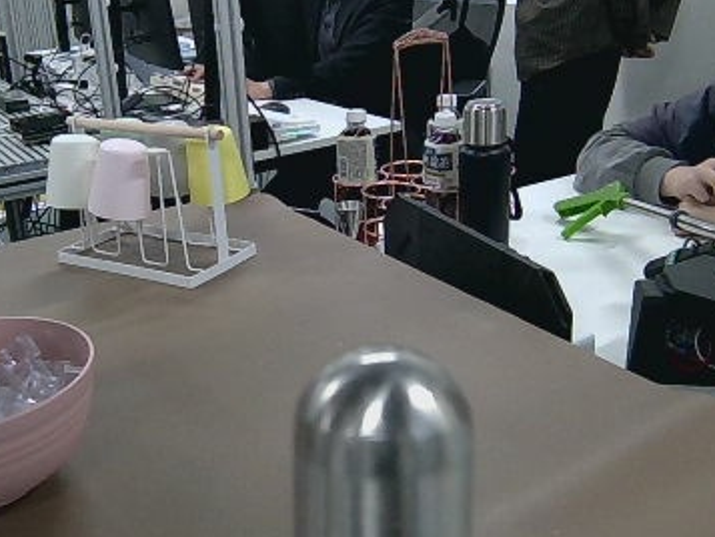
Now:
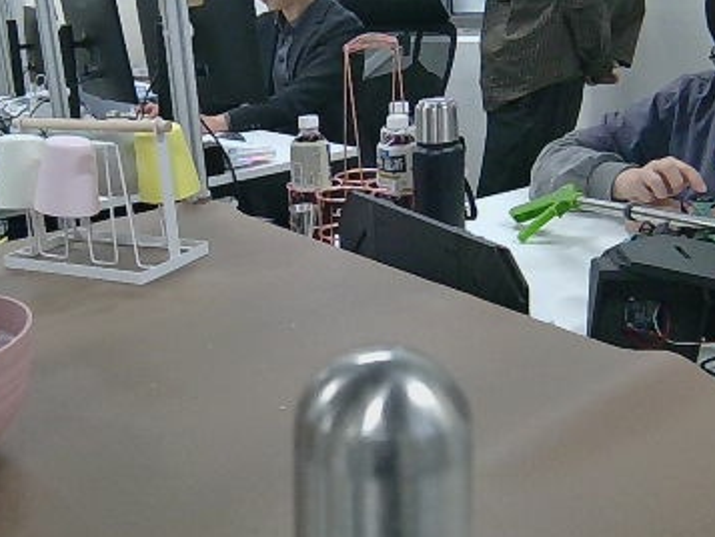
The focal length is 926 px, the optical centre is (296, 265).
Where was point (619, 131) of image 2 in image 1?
[668, 123]
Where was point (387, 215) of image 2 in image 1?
[433, 224]
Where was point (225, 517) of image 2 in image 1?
out of view
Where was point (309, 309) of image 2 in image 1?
[355, 326]
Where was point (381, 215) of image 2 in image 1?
[427, 223]
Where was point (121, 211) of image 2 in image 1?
[170, 205]
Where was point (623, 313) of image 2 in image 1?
[665, 333]
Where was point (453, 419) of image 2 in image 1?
on the gripper
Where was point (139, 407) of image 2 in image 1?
[192, 431]
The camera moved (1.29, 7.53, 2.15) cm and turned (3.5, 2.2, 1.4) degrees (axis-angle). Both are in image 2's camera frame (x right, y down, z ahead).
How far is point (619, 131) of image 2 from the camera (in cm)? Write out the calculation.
Same point in image 1: (668, 123)
Lens distortion: small
With the camera's turn undone = (668, 123) rotated by (-3.5, -2.2, -1.4) degrees = (622, 174)
Disparity in y = 174 - 131 = 43 px
Pixels from centre = 174 - 265 = -91 px
Depth = (focal length × move down - pixels from centre × move ahead) / disparity = (926 × 7.53 - (-91) × 2.15) / 43 = (6972.78 - (-195.65)) / 43 = 7168.43 / 43 = 166.7 cm
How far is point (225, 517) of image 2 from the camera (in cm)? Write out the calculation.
Same point in image 1: out of view, so can't triangulate
Depth by eye ≈ 58.1 cm
